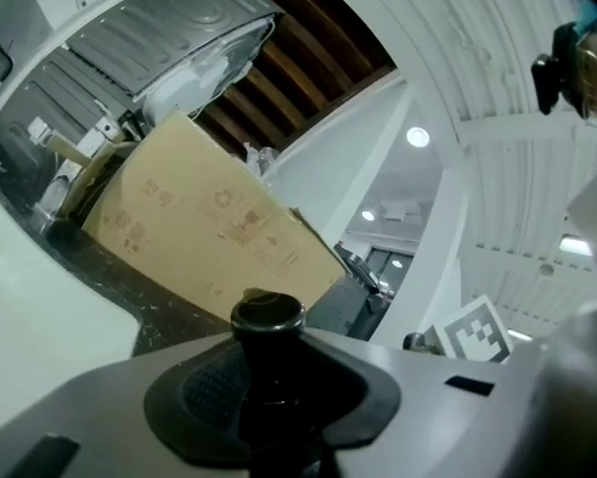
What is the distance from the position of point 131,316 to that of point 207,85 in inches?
36.64

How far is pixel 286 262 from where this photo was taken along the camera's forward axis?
379mm

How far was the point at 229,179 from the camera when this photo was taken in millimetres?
292

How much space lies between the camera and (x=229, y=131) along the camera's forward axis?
167.5 cm

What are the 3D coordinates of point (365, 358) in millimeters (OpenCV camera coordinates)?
(30, 50, 69)

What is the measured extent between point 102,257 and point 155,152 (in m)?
0.19

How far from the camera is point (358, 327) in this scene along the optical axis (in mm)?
1321

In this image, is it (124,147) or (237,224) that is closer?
(237,224)

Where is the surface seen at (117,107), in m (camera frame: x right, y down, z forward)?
(-0.523, -0.411, 0.316)

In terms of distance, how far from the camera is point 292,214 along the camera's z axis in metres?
0.36

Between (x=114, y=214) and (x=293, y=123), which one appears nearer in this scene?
(x=114, y=214)

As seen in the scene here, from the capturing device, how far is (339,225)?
0.78 m

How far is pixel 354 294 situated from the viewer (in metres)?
1.06

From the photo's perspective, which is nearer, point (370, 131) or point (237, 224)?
point (237, 224)

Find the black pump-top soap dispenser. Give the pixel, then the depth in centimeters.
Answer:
(268, 333), 8.2 centimeters

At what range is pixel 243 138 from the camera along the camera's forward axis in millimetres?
1765

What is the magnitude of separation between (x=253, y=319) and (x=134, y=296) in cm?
22.2

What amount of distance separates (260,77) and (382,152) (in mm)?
1318
